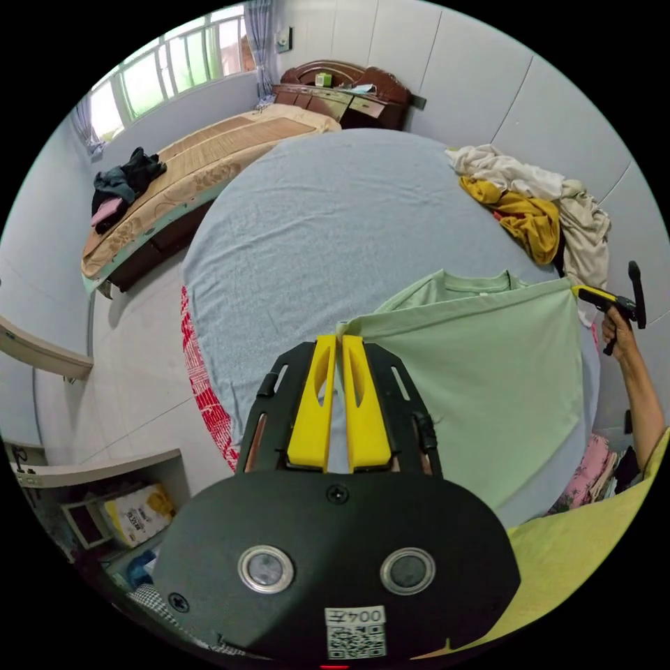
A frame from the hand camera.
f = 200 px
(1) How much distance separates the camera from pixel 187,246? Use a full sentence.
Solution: Pixel 187,246 is at a depth of 1295 mm.
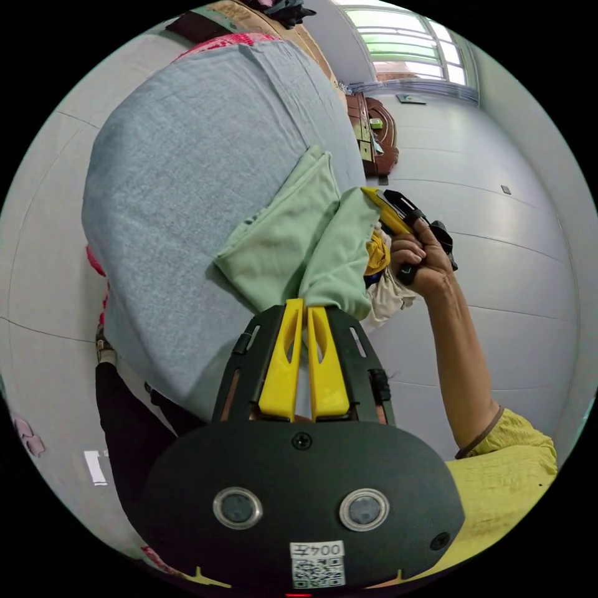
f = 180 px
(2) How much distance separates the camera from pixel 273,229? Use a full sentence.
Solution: Pixel 273,229 is at a depth of 177 mm.
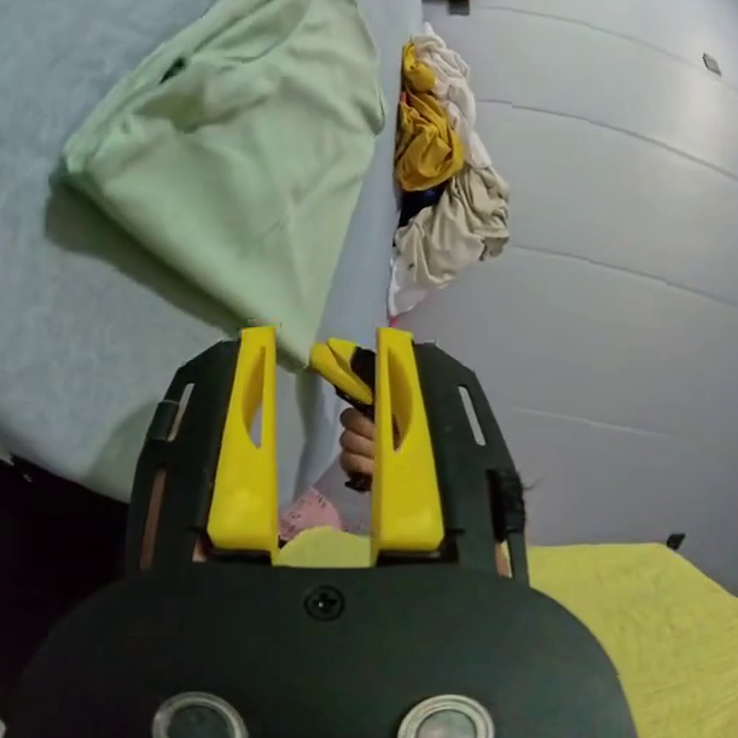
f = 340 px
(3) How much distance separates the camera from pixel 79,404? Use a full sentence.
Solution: Pixel 79,404 is at a depth of 114 mm.
